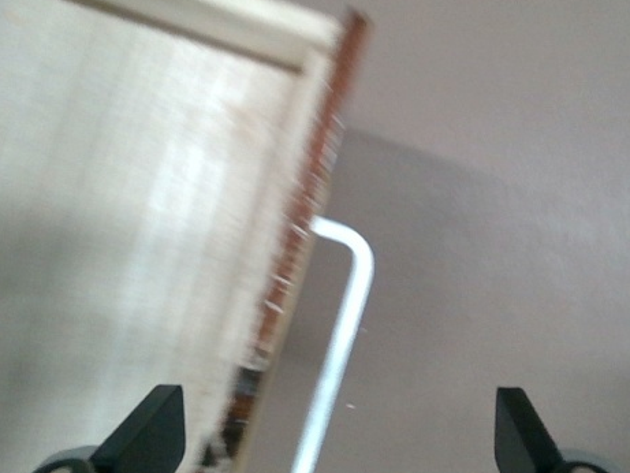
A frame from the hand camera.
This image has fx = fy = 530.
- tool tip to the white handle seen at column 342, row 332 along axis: 21.4 cm.
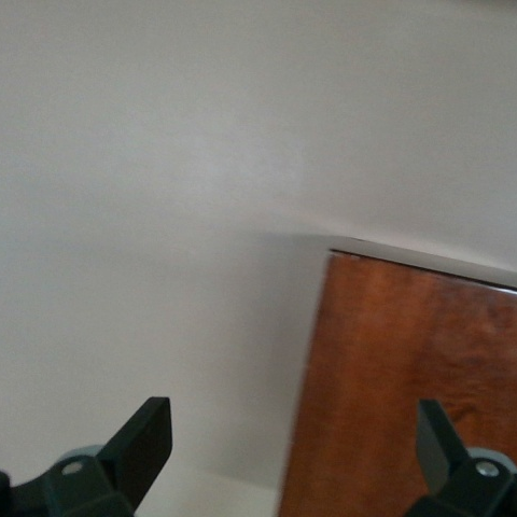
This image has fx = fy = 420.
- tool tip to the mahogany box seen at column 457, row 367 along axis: 20.9 cm.
